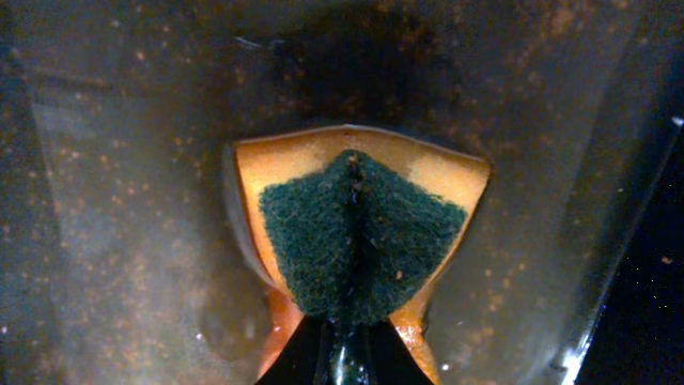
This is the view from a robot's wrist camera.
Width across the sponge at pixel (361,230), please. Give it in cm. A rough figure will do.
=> Around 4 cm.
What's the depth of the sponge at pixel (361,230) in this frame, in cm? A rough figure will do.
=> Around 8 cm.
